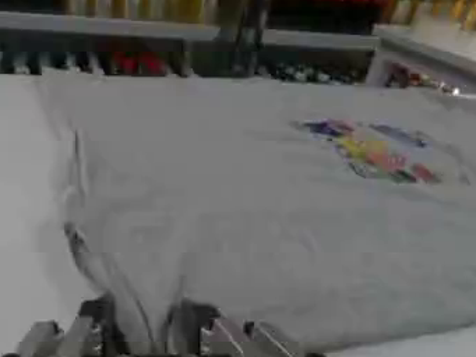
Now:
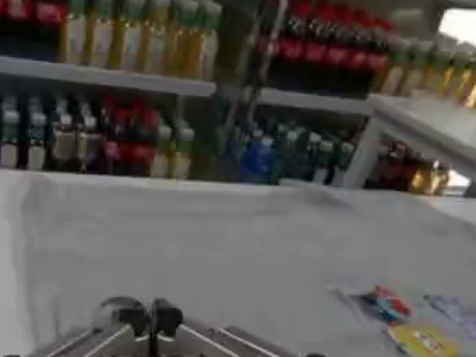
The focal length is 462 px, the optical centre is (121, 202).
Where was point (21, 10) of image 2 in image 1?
out of view
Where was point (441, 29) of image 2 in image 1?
out of view
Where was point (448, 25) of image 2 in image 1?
out of view
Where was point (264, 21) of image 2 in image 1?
out of view
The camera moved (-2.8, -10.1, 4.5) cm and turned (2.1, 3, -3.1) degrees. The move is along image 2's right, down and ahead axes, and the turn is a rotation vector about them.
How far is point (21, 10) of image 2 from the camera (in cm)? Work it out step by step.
Match in image 1: out of view, so can't triangulate
Depth by eye ≈ 109.0 cm
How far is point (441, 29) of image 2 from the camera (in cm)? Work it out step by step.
Match in image 1: out of view, so can't triangulate
Depth by eye ≈ 171.8 cm
